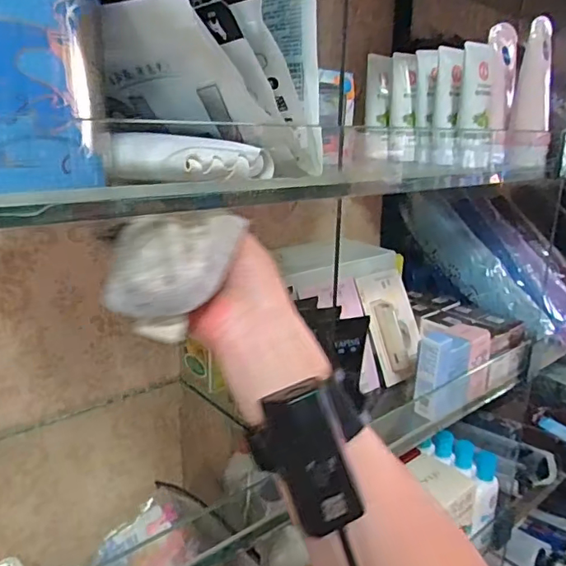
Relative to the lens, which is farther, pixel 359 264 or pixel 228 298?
pixel 359 264

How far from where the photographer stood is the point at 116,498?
607 mm

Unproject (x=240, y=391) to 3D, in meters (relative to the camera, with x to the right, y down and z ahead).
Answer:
(-0.024, 0.061, 0.292)

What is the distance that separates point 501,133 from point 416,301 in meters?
0.248

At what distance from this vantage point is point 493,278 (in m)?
0.683

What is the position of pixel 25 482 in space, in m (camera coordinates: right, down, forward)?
(-0.260, 0.201, 0.533)

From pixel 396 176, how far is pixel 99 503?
528 mm

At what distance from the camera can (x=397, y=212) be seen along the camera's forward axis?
77.8 cm

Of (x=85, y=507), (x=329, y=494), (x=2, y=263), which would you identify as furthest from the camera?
(x=85, y=507)

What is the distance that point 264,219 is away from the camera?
25.50 inches

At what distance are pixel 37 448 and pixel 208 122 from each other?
39.2cm

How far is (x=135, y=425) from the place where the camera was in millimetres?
595

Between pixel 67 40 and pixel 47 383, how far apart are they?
0.372m

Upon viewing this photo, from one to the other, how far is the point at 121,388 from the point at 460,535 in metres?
0.393

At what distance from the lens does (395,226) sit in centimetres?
78.8

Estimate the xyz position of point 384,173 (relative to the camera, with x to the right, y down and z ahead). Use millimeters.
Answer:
(133, -144, 667)

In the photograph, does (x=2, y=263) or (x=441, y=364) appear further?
(x=441, y=364)

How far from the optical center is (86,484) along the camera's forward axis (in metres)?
0.578

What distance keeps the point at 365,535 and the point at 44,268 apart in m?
0.373

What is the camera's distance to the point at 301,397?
23.7 centimetres

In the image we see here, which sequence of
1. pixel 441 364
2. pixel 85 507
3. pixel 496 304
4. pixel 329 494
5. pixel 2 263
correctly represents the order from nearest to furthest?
pixel 329 494 < pixel 2 263 < pixel 441 364 < pixel 85 507 < pixel 496 304

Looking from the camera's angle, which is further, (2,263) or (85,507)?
(85,507)

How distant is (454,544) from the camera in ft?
0.947
